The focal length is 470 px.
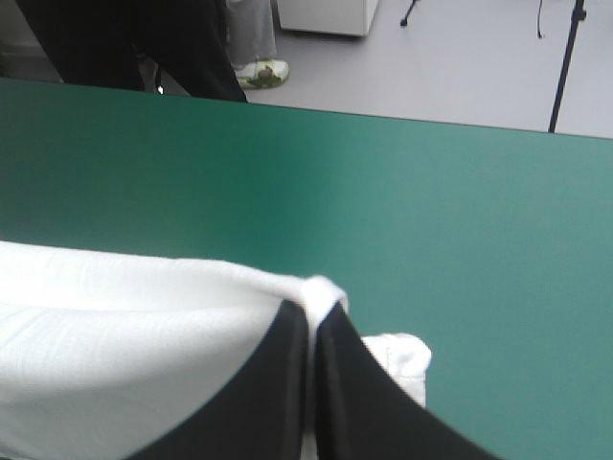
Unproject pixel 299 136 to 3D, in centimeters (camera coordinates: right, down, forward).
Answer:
(-0.9, -10.1, 67.0)

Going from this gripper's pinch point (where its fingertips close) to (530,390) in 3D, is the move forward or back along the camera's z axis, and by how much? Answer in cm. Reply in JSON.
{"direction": "forward", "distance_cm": 32.6}

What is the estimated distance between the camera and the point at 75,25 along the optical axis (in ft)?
3.152

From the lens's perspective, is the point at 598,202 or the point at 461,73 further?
the point at 461,73

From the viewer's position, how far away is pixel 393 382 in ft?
0.269

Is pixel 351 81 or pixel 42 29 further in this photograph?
pixel 351 81

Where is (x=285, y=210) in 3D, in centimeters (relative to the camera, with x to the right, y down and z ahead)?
(-2.5, 0.4, 59.9)

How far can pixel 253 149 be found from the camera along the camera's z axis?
2.179 feet

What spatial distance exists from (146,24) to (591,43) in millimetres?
1702

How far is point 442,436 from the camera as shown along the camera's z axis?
0.213 ft

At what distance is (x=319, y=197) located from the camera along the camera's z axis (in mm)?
604

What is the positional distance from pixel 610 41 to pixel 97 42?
185.3cm

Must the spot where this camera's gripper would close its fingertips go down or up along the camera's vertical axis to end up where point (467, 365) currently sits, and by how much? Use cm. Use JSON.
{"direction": "down", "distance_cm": 12.3}

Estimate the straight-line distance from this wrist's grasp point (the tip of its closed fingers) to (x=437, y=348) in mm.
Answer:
397

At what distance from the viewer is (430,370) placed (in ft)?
1.536

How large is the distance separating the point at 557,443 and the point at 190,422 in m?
0.462

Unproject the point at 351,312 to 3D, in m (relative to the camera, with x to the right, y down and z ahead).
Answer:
(0.050, 0.114, 0.511)

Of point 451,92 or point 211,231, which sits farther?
point 451,92

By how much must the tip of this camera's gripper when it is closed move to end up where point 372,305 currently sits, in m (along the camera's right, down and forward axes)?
(0.071, 0.074, 0.391)

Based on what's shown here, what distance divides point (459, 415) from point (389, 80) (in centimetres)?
158.2

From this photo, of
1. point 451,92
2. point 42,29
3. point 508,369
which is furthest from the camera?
point 451,92

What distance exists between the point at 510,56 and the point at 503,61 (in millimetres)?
43

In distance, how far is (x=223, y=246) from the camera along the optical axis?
0.576 m

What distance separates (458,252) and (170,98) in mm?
490

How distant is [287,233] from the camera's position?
57.9cm

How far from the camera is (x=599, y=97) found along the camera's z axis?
1686 mm

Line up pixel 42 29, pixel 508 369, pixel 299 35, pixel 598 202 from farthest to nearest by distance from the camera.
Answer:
pixel 299 35, pixel 42 29, pixel 598 202, pixel 508 369
